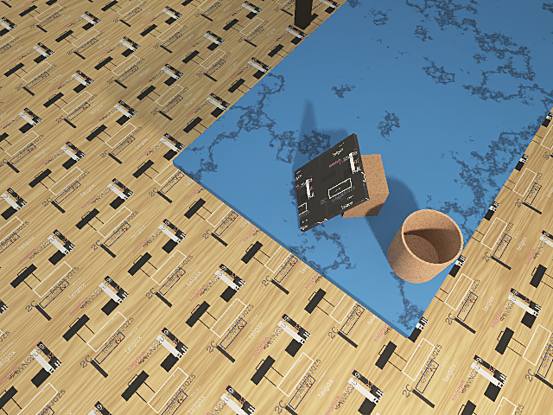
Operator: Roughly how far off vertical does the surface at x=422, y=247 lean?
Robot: 90°
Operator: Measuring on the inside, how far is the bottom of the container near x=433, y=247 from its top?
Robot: 124 millimetres
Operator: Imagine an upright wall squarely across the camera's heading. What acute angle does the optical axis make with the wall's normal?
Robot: 63°
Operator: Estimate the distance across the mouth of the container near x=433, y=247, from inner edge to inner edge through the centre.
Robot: 119 millimetres
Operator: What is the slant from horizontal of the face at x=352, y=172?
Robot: 50°
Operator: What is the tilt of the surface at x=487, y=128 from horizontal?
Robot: 0°
